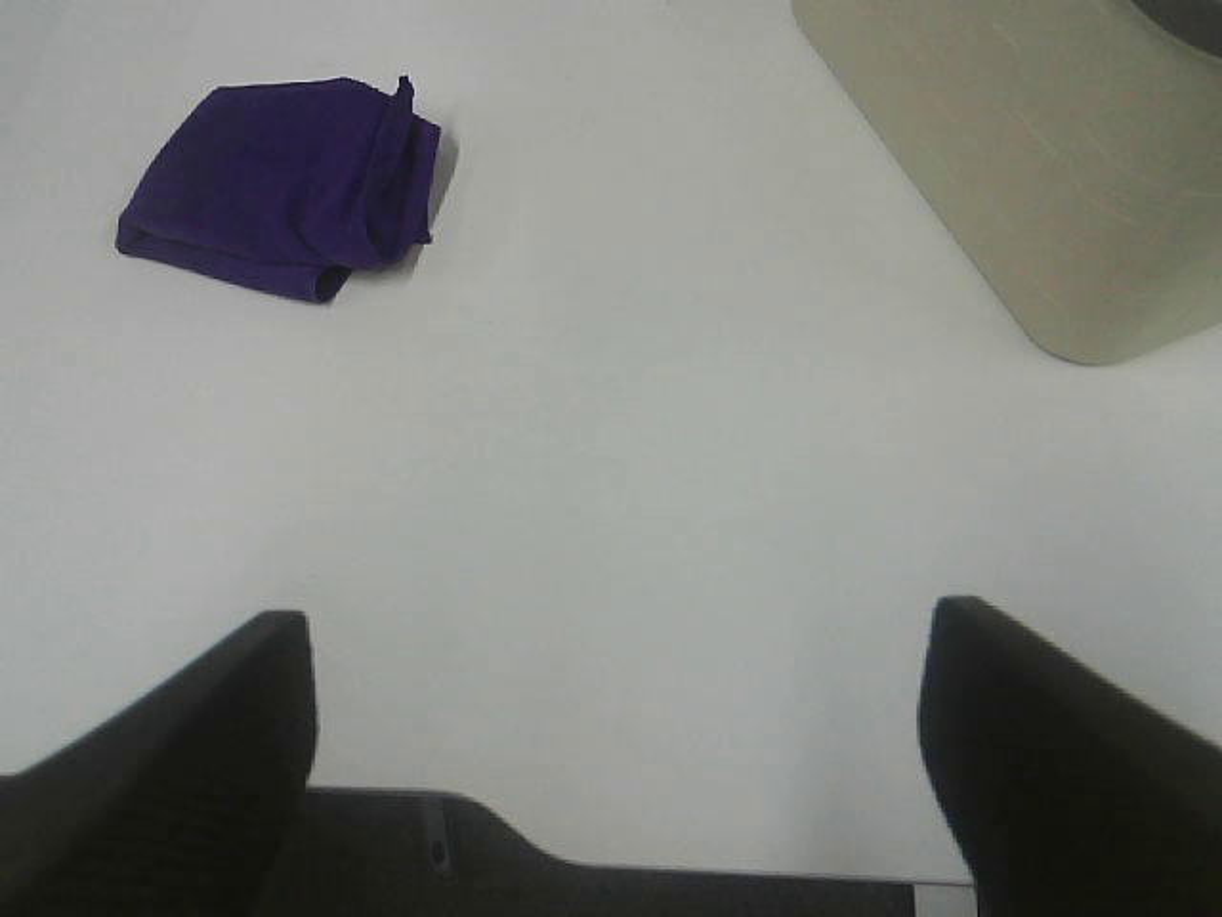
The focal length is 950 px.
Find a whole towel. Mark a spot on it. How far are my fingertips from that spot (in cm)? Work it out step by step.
Where the fingertips would meet: pixel (613, 674), depth: about 12.0 cm
Whole towel: pixel (283, 188), depth: about 55.5 cm
Forward = object depth - fingertip depth = 55.5 - 12.0 = 43.5 cm
Right of the fingertips: about -19.0 cm
Down from the fingertips: about -16.8 cm
Total distance = sqrt(forward^2 + right^2 + down^2) = sqrt(43.5^2 + (-19.0)^2 + (-16.8)^2) = 50.4 cm
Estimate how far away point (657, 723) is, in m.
0.397
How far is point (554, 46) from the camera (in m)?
0.599
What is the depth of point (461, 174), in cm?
55.8
